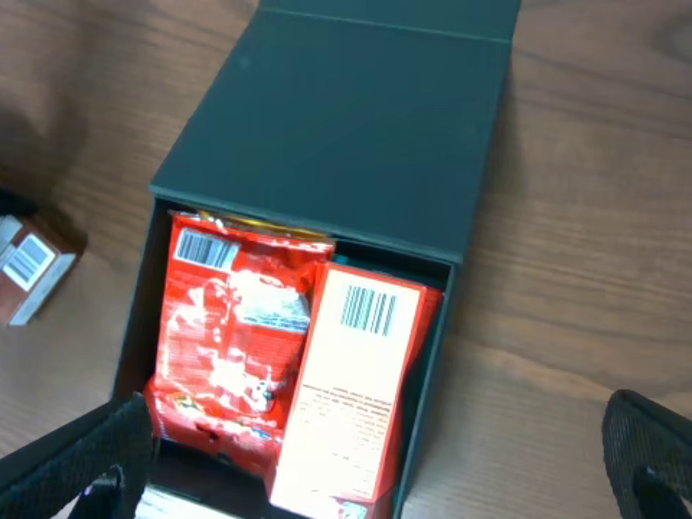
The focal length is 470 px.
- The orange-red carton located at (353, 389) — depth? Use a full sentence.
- The range from the camera to the orange-red carton located at (353, 389) is 0.255 meters.
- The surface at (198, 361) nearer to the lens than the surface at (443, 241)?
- No.
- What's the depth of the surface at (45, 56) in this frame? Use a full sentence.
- The surface at (45, 56) sits 0.424 meters from the camera.
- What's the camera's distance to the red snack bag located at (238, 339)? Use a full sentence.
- In this image, the depth of the red snack bag located at (238, 339) is roughly 0.305 meters.
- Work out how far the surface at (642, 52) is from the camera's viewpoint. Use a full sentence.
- The surface at (642, 52) sits 0.311 meters from the camera.
